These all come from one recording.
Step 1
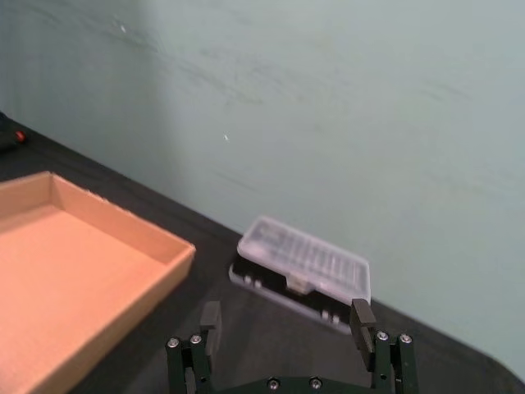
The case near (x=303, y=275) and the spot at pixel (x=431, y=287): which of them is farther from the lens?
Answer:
the spot at pixel (x=431, y=287)
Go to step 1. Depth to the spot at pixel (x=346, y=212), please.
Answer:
677 mm
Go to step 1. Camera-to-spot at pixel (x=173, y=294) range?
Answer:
326 mm
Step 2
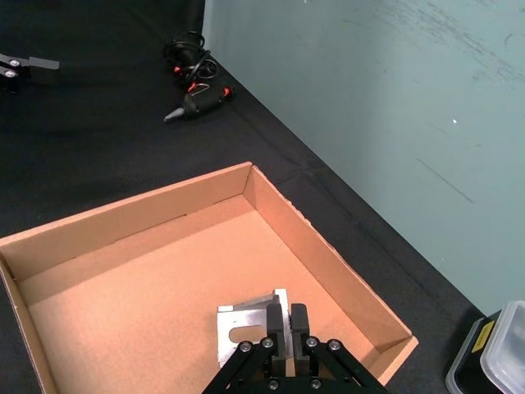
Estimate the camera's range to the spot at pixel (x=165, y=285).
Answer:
240 mm
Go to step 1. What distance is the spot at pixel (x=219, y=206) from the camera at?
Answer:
787 mm
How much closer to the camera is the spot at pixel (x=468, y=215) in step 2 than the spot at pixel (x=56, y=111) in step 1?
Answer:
333 mm
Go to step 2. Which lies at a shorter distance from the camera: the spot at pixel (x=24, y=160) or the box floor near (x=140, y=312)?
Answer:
the box floor near (x=140, y=312)
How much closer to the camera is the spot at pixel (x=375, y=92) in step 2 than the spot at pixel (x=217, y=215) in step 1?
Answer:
178 mm
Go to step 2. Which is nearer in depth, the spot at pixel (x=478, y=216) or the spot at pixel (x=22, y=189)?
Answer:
the spot at pixel (x=22, y=189)
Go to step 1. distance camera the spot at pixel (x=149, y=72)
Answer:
743 mm
